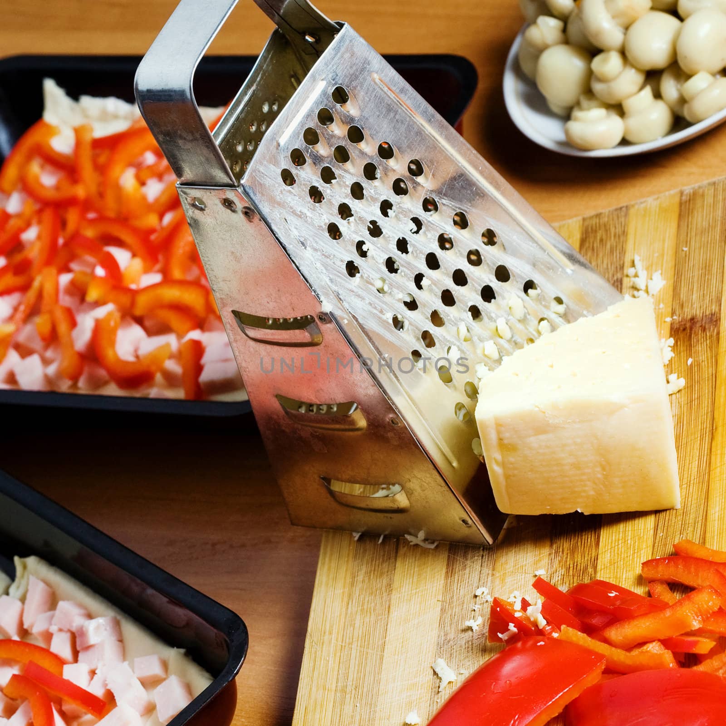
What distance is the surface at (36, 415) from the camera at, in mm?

Close to 607 millimetres.

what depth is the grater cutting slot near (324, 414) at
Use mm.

The grater cutting slot near (324, 414) sits about 498 millimetres away.

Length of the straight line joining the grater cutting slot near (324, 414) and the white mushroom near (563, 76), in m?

About 0.245 metres apart.

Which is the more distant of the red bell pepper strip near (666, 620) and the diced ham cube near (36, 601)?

The diced ham cube, it's more distant.

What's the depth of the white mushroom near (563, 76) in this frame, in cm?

About 64.4 centimetres from the camera.

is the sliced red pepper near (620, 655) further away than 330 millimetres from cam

Yes

